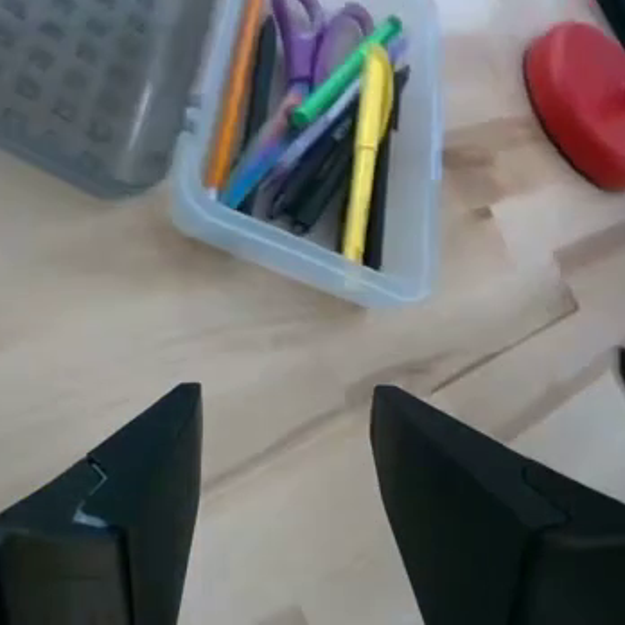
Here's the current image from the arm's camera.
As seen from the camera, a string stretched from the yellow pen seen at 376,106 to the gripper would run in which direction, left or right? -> Left
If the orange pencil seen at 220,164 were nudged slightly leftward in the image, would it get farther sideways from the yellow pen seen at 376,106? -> Yes
